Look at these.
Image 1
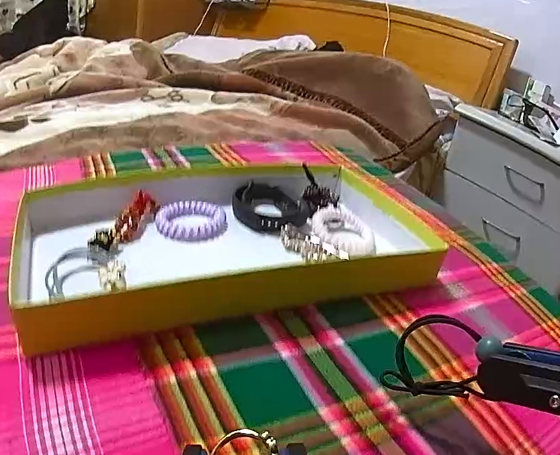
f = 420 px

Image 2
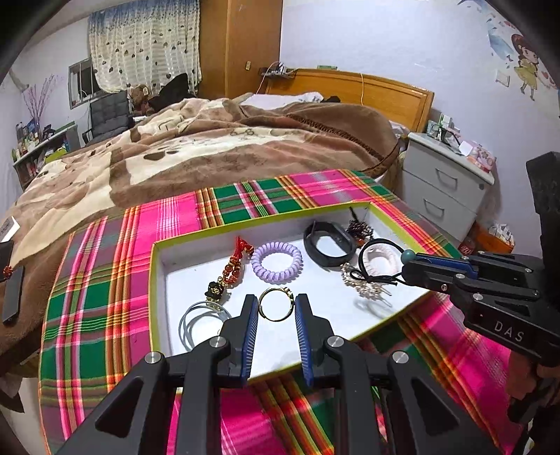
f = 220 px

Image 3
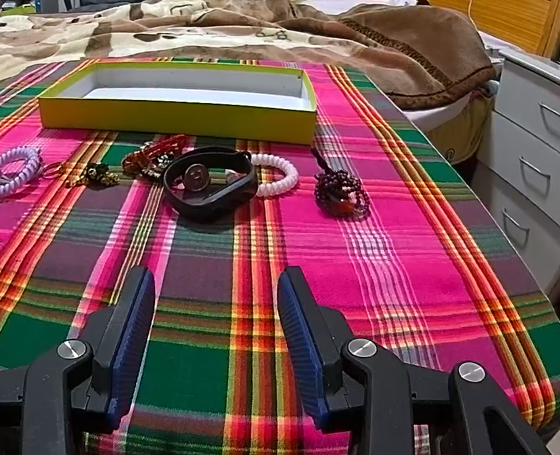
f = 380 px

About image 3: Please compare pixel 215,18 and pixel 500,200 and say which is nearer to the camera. Pixel 500,200
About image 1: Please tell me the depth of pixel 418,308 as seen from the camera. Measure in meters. About 0.274 m
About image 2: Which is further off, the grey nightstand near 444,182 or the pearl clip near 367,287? The grey nightstand
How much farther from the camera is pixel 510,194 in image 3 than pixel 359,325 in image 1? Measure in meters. 0.604 m
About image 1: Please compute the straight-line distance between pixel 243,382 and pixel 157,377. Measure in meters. About 0.042 m
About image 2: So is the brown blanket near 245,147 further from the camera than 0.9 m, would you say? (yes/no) No
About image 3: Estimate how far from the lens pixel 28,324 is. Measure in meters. About 0.154 m
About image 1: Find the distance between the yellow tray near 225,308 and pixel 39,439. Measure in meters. About 0.117 m
